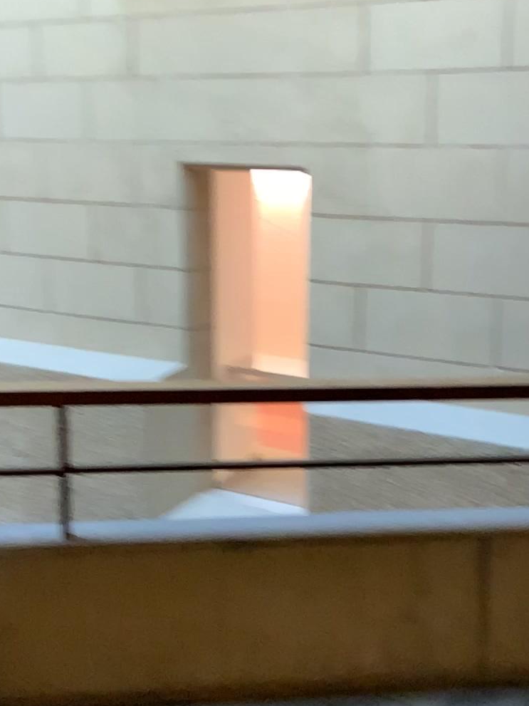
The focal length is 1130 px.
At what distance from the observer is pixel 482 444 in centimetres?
338

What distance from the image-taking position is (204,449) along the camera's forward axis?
3.31 m

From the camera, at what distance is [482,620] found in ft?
11.1

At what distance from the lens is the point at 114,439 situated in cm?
328

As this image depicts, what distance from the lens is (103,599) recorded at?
129 inches

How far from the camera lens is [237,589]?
3300 mm

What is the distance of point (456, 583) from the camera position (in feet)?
11.0

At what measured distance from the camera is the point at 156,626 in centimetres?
330
